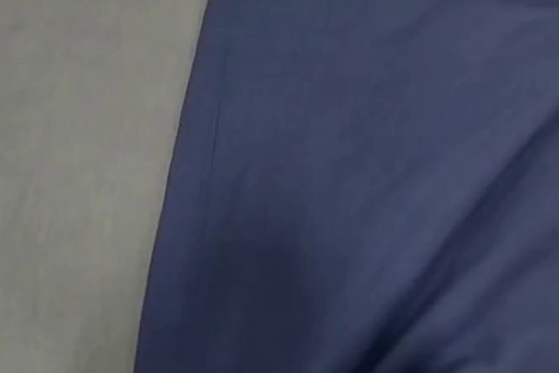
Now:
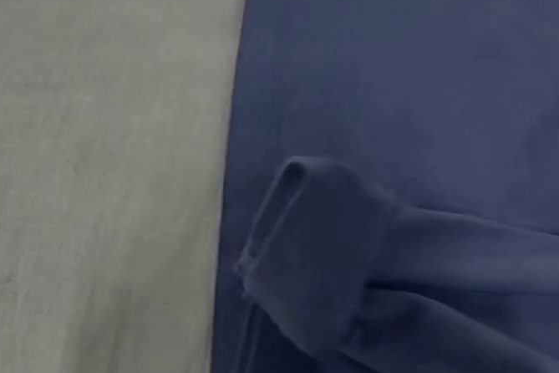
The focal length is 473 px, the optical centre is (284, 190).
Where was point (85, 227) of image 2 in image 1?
[112, 61]
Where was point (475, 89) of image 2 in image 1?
[362, 13]
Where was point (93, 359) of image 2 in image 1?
[109, 120]
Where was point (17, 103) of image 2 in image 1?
[67, 5]
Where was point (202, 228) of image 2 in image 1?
[185, 62]
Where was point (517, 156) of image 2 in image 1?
[386, 45]
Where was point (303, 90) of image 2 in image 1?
[252, 6]
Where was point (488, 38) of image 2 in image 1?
out of view
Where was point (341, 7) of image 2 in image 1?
out of view
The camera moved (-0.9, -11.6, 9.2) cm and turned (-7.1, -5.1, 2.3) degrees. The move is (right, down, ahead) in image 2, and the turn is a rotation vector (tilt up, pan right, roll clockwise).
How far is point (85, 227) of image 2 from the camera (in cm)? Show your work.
Match in image 1: (112, 61)
Lens distortion: too large to triangulate
Depth ≈ 16.2 cm
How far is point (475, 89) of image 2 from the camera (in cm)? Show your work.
Match in image 1: (362, 13)
Lens distortion: too large to triangulate
Depth ≈ 19.2 cm
